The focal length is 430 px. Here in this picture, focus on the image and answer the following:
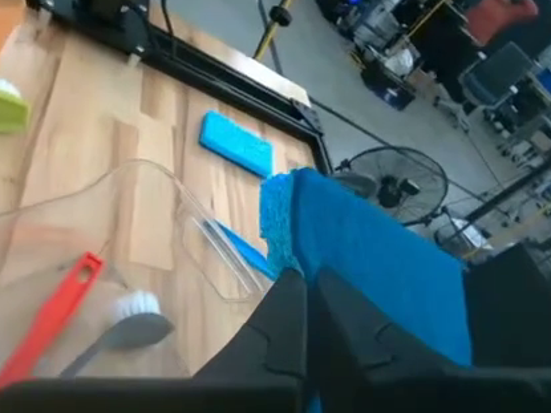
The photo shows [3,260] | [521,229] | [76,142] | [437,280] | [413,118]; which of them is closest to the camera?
[437,280]

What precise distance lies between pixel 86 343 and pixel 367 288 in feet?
0.819

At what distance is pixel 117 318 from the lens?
0.299 metres

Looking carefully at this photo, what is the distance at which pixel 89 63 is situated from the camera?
0.492 metres

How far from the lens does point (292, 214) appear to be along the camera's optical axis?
109mm

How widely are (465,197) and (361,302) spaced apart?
4319 mm

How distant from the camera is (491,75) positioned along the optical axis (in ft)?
16.751

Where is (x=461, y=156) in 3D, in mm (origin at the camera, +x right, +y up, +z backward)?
(2020, 548, -4747)

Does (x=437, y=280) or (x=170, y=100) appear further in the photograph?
(x=170, y=100)

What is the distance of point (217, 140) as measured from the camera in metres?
0.536

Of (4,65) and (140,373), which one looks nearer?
(140,373)

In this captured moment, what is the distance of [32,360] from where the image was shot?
0.254 metres

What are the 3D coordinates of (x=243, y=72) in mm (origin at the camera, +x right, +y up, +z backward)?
(-54, 225, -725)

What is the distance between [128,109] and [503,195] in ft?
10.638

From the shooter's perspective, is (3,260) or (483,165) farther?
(483,165)

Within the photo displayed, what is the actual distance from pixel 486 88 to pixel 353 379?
5855 millimetres

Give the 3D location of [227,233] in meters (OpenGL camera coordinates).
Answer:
(-0.051, -0.028, -0.451)

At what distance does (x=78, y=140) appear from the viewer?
41.3cm

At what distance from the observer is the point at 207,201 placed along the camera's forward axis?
1.572 feet

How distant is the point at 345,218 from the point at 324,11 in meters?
5.304

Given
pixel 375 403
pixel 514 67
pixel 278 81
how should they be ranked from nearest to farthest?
pixel 375 403
pixel 278 81
pixel 514 67

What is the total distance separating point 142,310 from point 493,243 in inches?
139.82

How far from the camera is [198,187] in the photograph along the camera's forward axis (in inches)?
18.97
